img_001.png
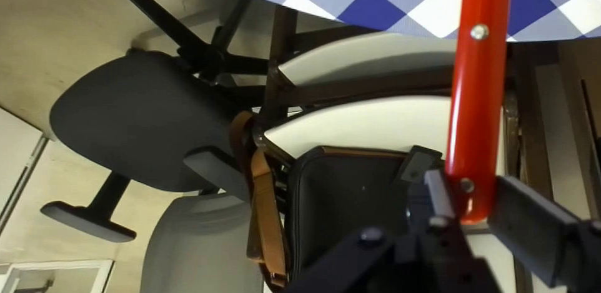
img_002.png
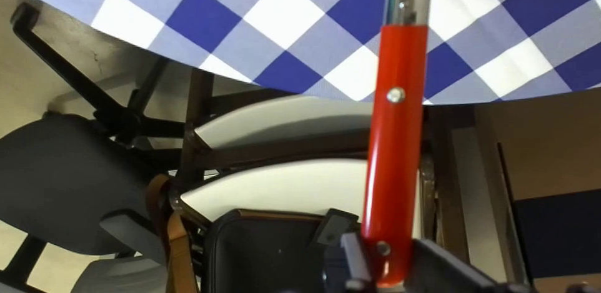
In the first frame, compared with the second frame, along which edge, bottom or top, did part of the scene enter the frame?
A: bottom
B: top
A
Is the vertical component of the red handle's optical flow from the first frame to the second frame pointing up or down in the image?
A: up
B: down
B
